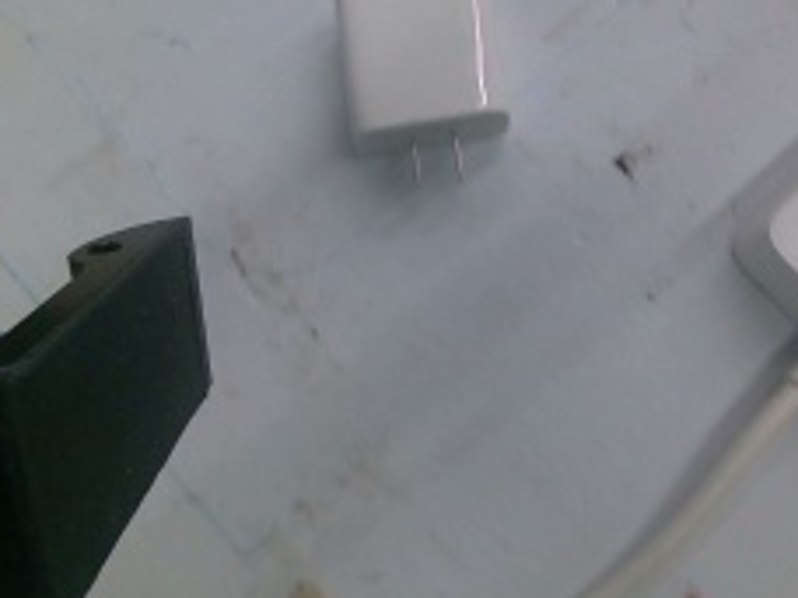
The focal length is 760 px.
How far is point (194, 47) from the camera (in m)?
0.254
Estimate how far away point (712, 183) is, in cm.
24.0
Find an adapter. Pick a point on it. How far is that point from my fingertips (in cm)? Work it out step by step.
Where the fingertips would meet: pixel (530, 295), depth ≈ 11.4 cm
Adapter: pixel (418, 61), depth ≈ 22.2 cm
Ahead = object depth - fingertip depth = 22.2 - 11.4 = 10.8 cm
Right of the fingertips ≈ -2.4 cm
Down from the fingertips ≈ -6.1 cm
Total distance = sqrt(ahead^2 + right^2 + down^2) = sqrt(10.8^2 + (-2.4)^2 + (-6.1)^2) = 12.6 cm
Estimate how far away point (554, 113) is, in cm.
24.6
